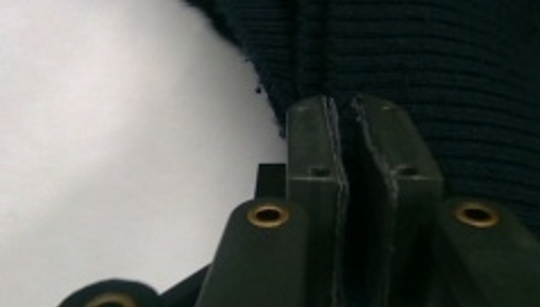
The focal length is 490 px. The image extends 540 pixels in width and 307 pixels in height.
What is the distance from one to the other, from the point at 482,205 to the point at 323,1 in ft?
0.229

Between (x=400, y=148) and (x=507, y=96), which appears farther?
(x=507, y=96)

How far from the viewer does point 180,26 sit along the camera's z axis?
155 millimetres

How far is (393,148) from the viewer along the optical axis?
0.264 feet

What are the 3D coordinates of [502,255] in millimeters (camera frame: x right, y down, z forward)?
(29, 13, 61)

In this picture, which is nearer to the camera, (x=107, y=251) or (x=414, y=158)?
(x=414, y=158)

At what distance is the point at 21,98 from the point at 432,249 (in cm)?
11.5

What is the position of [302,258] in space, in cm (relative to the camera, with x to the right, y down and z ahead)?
(0.4, 1.3, 6.3)

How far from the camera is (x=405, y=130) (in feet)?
0.281

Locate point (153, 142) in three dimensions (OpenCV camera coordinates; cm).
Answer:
(-3.3, -0.3, 13.9)

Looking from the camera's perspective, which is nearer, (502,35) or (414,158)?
(414,158)

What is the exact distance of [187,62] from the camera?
0.151 metres

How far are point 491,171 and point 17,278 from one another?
11.0 centimetres

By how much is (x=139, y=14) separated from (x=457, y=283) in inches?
4.96

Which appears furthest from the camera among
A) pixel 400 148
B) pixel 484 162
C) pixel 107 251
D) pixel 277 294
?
pixel 107 251

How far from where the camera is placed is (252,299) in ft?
0.188

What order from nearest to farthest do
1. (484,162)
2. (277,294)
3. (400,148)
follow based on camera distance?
(277,294), (400,148), (484,162)

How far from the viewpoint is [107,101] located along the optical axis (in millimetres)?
141

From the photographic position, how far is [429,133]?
102 millimetres

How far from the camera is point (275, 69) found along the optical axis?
11.9 centimetres

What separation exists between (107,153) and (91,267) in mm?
30

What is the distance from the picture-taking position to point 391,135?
85 millimetres

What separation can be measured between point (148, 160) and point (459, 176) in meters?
0.081
